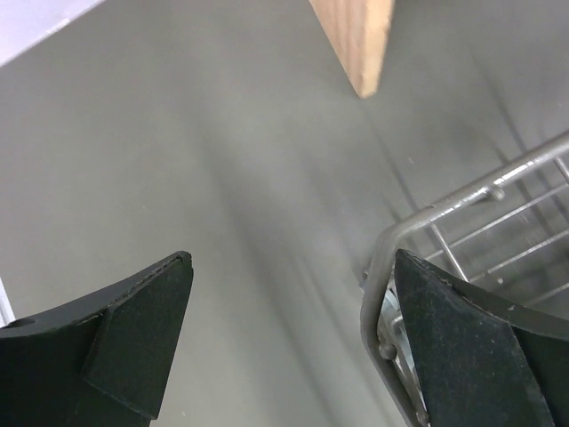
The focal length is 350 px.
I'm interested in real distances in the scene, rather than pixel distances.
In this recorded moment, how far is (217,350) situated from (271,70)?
0.775 feet

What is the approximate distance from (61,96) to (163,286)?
11.84 inches

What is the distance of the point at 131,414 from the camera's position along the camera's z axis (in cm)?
9.5

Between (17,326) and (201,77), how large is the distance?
0.268 m

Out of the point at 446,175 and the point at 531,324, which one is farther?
the point at 446,175

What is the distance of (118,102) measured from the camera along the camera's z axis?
1.024 ft

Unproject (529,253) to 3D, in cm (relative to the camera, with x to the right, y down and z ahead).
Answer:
(17.3, 2.8, 24.8)

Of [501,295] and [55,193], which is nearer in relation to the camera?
[501,295]

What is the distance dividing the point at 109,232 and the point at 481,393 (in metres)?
0.310

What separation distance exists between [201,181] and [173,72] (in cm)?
10.1

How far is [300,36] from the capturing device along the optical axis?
0.283 m

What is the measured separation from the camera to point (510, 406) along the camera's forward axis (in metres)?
0.070

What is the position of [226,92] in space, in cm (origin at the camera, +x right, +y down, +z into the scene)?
(-5.3, -10.3, 29.3)

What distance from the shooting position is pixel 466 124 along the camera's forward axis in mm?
258

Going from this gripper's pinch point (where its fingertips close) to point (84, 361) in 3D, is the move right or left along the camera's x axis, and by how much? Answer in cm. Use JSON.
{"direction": "left", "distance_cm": 4.5}

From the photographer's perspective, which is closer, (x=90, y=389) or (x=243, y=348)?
(x=90, y=389)

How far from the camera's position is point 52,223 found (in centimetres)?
32.1

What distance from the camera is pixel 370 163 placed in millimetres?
270

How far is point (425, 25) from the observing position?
0.265m

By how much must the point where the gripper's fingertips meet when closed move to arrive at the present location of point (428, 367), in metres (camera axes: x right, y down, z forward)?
(0.044, 0.030, -0.039)

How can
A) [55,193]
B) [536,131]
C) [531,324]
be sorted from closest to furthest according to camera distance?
[531,324] → [536,131] → [55,193]

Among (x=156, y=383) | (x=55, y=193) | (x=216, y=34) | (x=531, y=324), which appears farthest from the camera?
(x=55, y=193)

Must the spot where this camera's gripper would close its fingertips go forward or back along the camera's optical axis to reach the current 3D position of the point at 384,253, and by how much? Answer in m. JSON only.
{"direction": "forward", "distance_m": 0.114}

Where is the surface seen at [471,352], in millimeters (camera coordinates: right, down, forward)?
(44, 34, 84)

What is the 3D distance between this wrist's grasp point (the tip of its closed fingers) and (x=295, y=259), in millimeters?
130

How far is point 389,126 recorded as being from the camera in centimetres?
26.9

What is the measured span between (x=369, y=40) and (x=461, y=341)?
165 millimetres
